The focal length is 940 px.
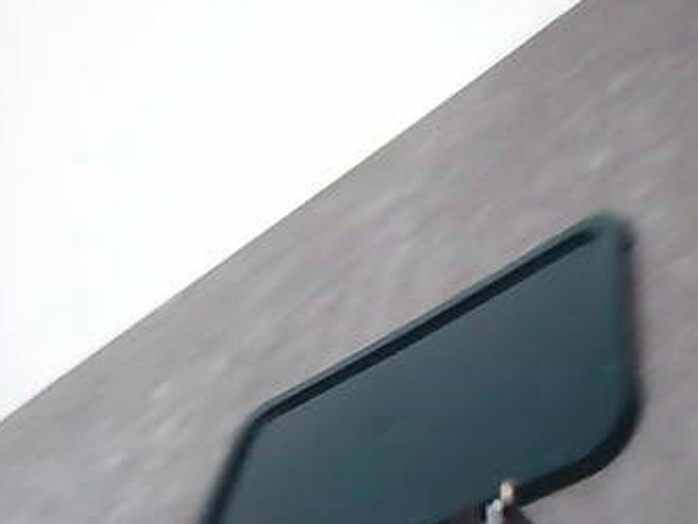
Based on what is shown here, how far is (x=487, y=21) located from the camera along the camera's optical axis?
753 millimetres

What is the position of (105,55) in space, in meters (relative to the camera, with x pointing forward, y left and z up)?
(0.832, 0.195, 0.167)

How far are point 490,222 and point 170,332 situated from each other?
40.5 cm

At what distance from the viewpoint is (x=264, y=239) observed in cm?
87.1

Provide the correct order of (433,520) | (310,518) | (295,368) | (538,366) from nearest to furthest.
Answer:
(433,520)
(538,366)
(310,518)
(295,368)

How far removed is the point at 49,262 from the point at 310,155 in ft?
0.944

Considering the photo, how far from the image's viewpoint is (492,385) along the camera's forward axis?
0.400 m

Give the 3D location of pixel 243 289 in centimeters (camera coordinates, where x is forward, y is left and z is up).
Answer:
(79.8, 8.6, -2.3)

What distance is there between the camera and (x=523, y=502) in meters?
0.335

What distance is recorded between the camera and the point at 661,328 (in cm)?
35.2

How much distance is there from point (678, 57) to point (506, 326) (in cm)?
20.8

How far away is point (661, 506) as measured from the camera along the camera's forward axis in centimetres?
28.6

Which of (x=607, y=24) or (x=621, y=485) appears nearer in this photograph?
(x=621, y=485)

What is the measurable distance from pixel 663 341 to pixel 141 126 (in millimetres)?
610

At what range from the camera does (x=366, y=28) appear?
77.5cm

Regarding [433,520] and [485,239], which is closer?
[433,520]

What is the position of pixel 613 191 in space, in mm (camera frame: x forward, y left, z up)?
(462, -131, 36)

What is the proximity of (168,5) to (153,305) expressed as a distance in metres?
0.298

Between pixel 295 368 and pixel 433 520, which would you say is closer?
pixel 433 520

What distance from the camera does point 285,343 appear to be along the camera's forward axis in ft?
2.071

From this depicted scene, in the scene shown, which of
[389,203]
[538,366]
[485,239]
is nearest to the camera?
[538,366]

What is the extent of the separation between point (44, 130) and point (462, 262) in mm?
490

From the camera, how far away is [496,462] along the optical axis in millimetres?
357
